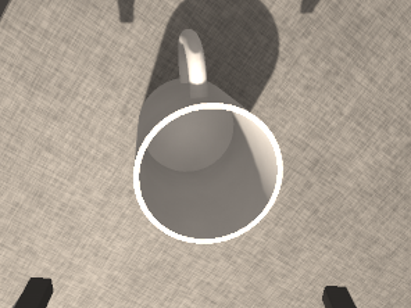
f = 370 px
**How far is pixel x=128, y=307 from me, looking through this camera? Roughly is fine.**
About 0.35 meters.

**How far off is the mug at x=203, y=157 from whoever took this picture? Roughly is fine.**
About 0.31 meters.

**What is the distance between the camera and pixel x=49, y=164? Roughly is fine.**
About 0.30 meters.

